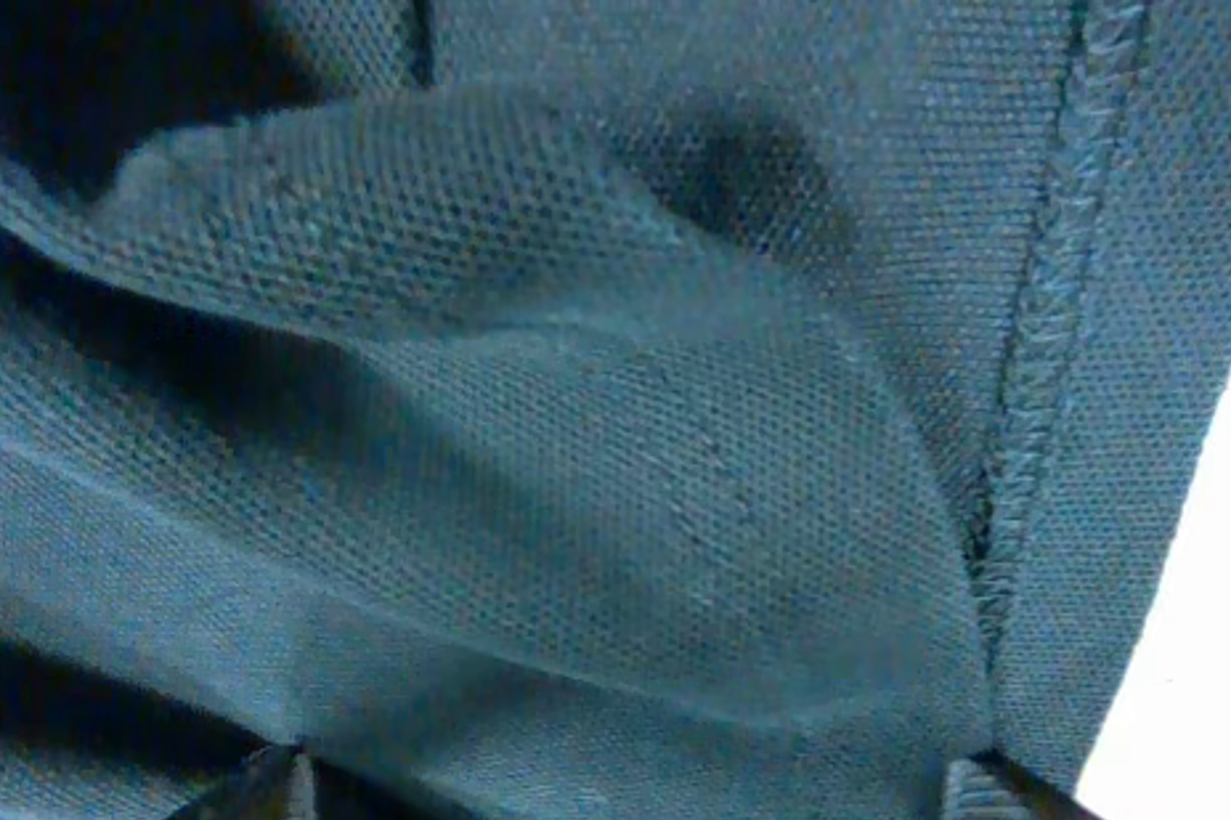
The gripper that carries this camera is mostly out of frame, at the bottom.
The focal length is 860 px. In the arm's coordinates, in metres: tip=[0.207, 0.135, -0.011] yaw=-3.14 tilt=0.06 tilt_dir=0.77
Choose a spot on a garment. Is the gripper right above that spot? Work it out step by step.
Garment: pixel (513, 396)
Going straight down, the gripper lands at: (654, 774)
Gap right in the picture: about -0.013 m
Gap up in the picture: about 0.046 m
Picture right, in the arm's axes = (cos(yaw), sin(yaw)) = (cos(-3.14), sin(-3.14)) = (-1.000, -0.002)
Picture up, in the arm's axes = (-sin(yaw), cos(yaw)) = (0.002, -1.000)
Move = gap right * picture right + gap up * picture up = -0.013 * (-1.000, -0.002) + 0.046 * (0.002, -1.000) = (0.013, -0.046) m
Target = tip + move = (0.207, 0.135) + (0.013, -0.046) = (0.220, 0.089) m
Length of the move = sqrt(0.013^2 + (-0.046)^2) = 0.048 m
Lined up (within 0.02 m)? 0.048 >= 0.02, so no
